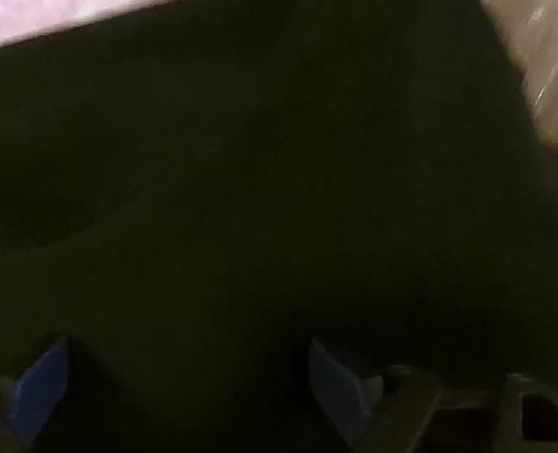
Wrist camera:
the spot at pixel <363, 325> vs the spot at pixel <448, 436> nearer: The spot at pixel <448, 436>
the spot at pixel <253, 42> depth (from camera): 181 millimeters
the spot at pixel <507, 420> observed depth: 75 millimeters
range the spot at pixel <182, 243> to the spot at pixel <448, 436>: 88 millimeters
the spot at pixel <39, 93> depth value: 172 millimeters
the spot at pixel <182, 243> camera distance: 144 millimeters
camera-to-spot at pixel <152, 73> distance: 176 millimeters
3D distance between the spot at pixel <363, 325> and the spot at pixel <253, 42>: 103 millimeters
